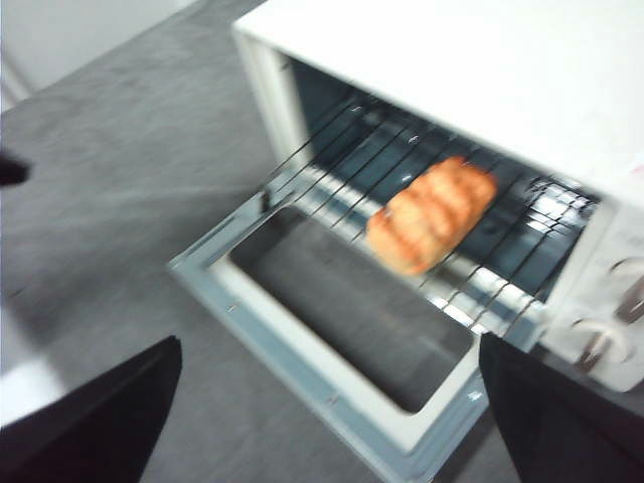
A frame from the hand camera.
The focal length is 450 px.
To grasp the bread at (426, 220), the gripper must open about 2.2 in.
Seen from the camera, the bread at (426, 220) lies at a depth of 12.6 in.
Lengthwise, the bread at (426, 220) comes in at around 4.0 in.
